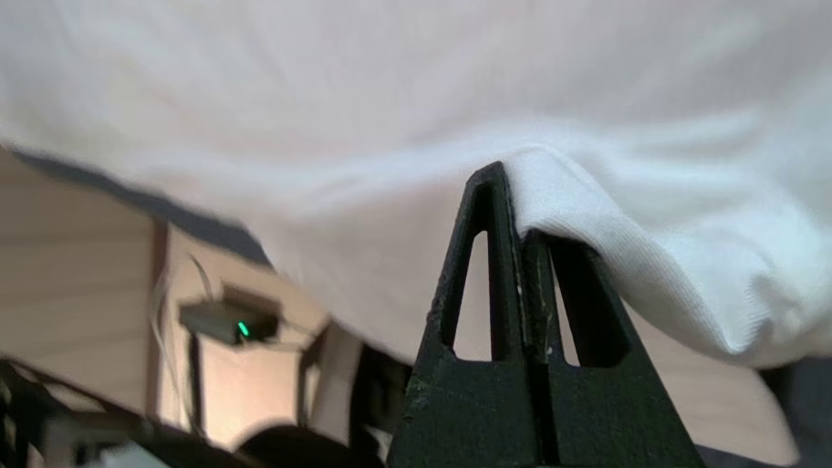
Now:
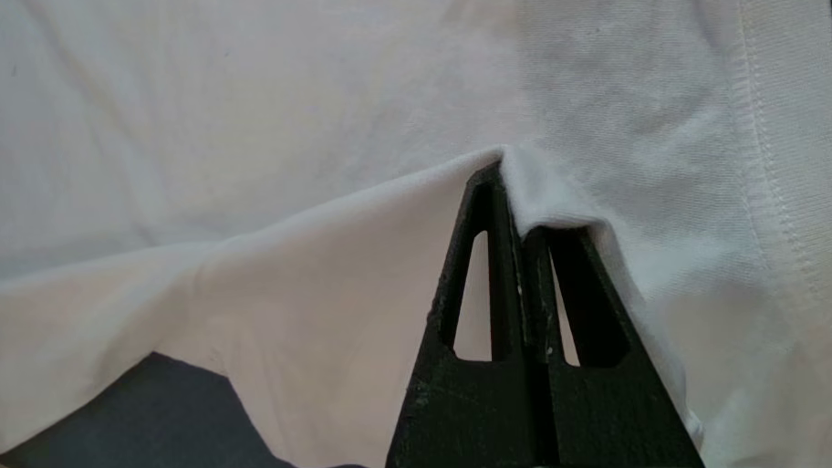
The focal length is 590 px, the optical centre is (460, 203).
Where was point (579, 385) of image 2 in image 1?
on the gripper
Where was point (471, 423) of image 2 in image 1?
on the gripper
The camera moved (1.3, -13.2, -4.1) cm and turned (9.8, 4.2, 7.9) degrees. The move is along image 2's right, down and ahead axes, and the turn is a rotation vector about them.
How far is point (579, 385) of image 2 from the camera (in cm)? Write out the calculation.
Match in image 1: it moves with the camera, so can't triangulate
Estimated depth: about 8.0 cm
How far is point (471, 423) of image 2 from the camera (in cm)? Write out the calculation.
Match in image 1: it moves with the camera, so can't triangulate
Estimated depth: about 7.5 cm
